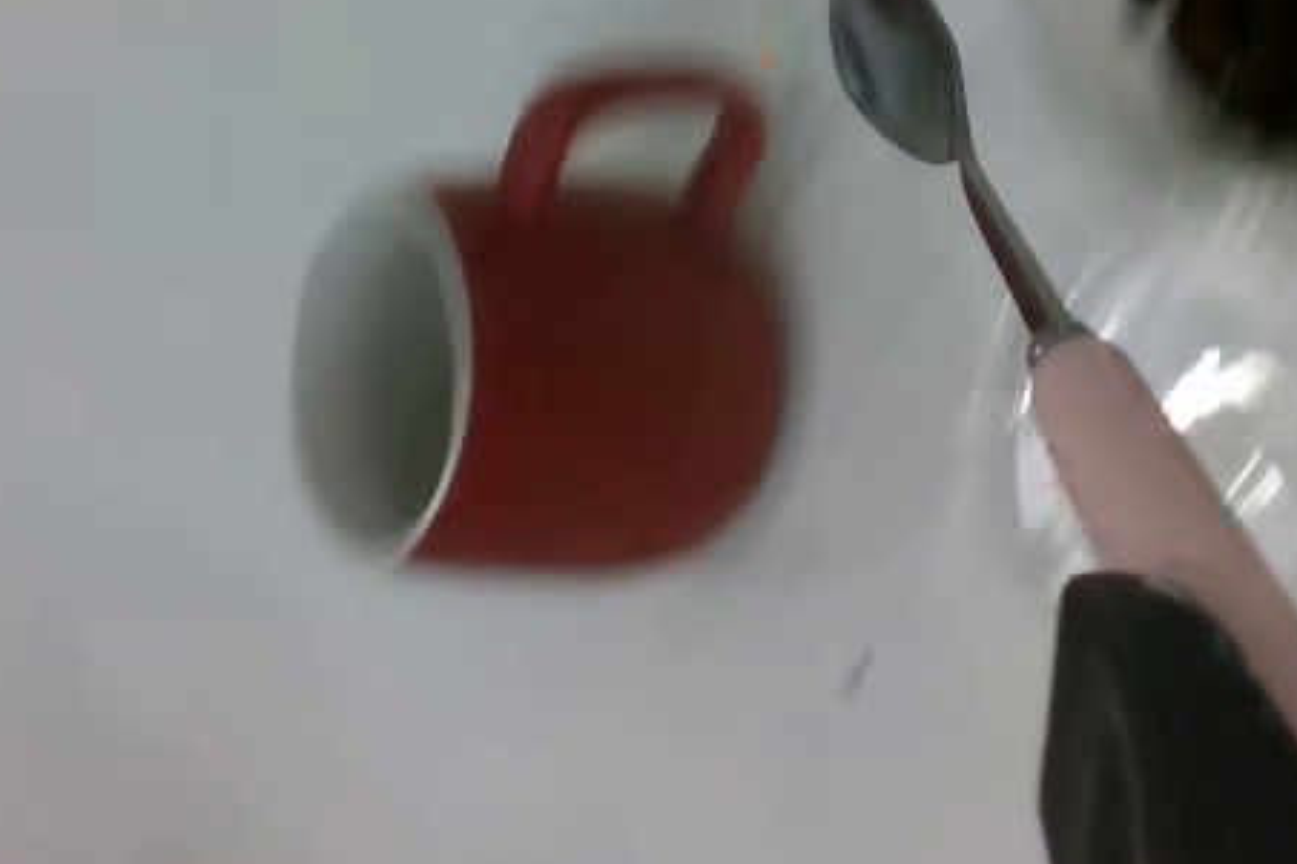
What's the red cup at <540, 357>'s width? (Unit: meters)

0.107 m

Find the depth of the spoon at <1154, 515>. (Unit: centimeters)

13.9 cm

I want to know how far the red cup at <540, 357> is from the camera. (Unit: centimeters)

34.9 cm

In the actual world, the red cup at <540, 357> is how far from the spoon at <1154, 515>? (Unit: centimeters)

21.6 cm

